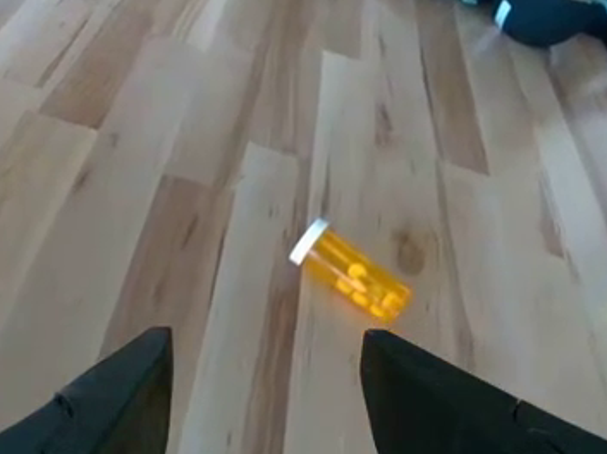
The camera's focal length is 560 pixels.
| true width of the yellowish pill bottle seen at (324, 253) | 23 mm |
